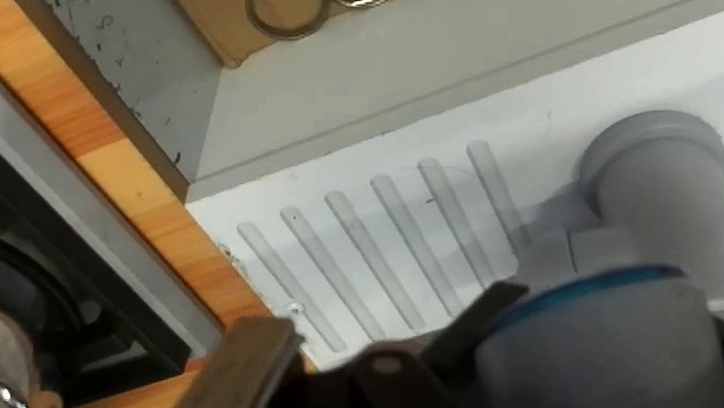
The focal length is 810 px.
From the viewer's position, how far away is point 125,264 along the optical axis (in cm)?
29.9

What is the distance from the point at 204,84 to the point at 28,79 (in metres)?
0.092

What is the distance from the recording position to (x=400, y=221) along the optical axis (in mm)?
305

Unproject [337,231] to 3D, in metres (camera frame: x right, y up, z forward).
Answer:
(-0.009, -0.010, 0.308)

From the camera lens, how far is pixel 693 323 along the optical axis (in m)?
0.130

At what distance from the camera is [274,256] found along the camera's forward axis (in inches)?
12.46

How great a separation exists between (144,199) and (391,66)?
0.103 m

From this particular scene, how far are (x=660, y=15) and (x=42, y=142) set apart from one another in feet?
0.669

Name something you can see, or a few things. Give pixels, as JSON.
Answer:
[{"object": "faucet", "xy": [630, 239]}]

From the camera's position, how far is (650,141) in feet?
0.864

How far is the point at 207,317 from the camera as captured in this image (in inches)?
12.86

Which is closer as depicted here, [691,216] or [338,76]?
[691,216]

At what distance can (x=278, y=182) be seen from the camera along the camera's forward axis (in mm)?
294

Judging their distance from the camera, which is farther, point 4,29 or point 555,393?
point 4,29

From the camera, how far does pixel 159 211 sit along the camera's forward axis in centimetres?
30.1

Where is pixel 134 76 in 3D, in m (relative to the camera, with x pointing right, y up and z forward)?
(-0.080, 0.045, 0.296)

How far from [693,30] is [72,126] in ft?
0.668
